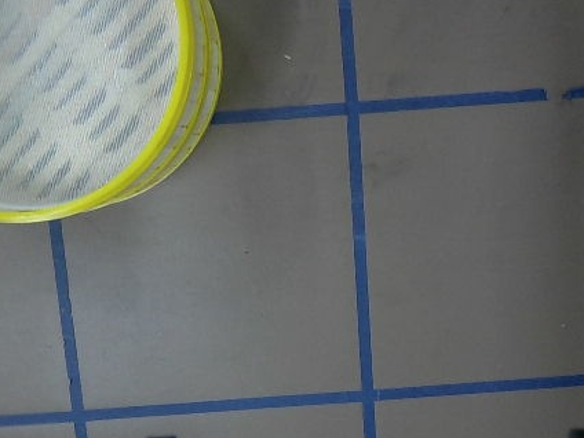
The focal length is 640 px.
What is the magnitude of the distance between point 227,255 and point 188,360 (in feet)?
0.314

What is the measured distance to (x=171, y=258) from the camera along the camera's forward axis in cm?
52.3

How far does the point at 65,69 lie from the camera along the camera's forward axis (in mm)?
415

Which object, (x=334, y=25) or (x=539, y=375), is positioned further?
(x=539, y=375)

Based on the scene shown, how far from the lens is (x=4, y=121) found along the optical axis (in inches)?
16.62

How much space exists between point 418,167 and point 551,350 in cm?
19.2

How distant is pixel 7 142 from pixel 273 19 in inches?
8.24

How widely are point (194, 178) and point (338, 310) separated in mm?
158

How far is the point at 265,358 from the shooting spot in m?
0.534

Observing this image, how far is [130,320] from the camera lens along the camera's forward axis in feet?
1.748

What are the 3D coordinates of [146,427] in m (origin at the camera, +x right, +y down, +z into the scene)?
(-0.122, 0.176, 0.548)

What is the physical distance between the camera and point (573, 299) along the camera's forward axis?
0.516m

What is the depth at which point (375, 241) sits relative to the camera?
0.514 metres

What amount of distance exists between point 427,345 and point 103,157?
29.6 centimetres

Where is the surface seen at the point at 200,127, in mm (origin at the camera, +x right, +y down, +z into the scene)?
(-66, -67, 467)

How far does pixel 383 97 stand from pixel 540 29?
0.433 ft

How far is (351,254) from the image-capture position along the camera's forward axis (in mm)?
516

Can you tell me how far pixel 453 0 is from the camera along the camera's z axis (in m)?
0.480

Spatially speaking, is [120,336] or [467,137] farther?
[120,336]

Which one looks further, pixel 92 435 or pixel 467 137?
pixel 92 435

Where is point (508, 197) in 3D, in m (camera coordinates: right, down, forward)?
(0.175, -0.017, 0.504)
